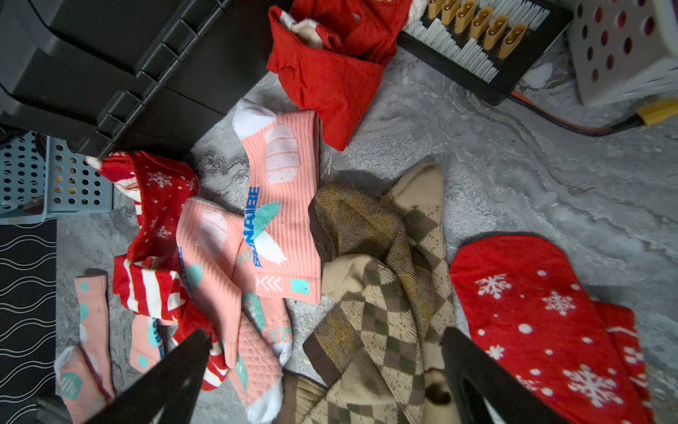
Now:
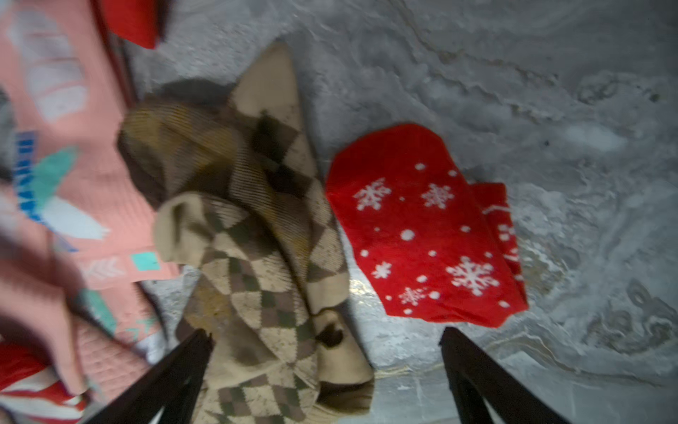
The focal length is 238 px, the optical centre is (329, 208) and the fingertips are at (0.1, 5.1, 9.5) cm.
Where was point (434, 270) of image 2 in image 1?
[549, 368]
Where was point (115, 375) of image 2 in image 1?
[259, 363]
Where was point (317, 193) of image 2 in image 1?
[443, 271]
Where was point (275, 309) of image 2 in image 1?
[398, 354]
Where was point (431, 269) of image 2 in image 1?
[546, 366]
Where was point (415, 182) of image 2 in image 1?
[536, 285]
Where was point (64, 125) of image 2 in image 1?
[277, 188]
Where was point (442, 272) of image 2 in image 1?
[558, 373]
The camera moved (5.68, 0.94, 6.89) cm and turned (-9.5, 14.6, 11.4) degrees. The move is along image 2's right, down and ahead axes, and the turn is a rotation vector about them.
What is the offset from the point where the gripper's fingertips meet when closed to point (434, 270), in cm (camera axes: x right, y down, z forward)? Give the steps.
Match in image 1: (549, 368)
Lens distortion: small
Corrected for the turn = (549, 368) rotated by (9.5, -14.6, -11.4) degrees = (463, 266)
Disparity in x = 463 − 434 = 29 px
Pixels from centre = 463 − 329 = 134 px
Depth = (focal length × move right − pixels from centre × move ahead) ÷ disparity = (238 × 5.68 − 134 × 6.89) ÷ 29 = (1351.84 − 923.26) ÷ 29 = 428.58 ÷ 29 = 14.8 cm
Right of the camera ≈ 6.5 cm
Down from the camera ≈ 3.6 cm
Offset = (right, down, depth) − fingertips = (6.5, 3.6, 14.8) − (0.1, 5.1, 9.5) = (6.4, -1.5, 5.3) cm
Would the fingertips close on that exact spot? no
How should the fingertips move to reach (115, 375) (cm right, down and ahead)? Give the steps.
Match in image 1: (259, 363)
Lens distortion: small
Corrected for the turn = (259, 363) rotated by (9.5, -14.6, -11.4) degrees = (227, 339)
Disparity in x = 227 − 115 = 112 px
Pixels from centre = 227 − 329 = -102 px
Depth = (focal length × move right − pixels from centre × move ahead) ÷ disparity = (238 × 5.68 − (-102) × 6.89) ÷ 112 = (1351.84 − (-702.78)) ÷ 112 = 2054.62 ÷ 112 = 18.3 cm
Right of the camera ≈ -16.5 cm
Down from the camera ≈ 12.0 cm
Offset = (right, down, depth) − fingertips = (-16.5, 12.0, 18.3) − (0.1, 5.1, 9.5) = (-16.6, 6.9, 8.8) cm
Would the fingertips close on that exact spot? no
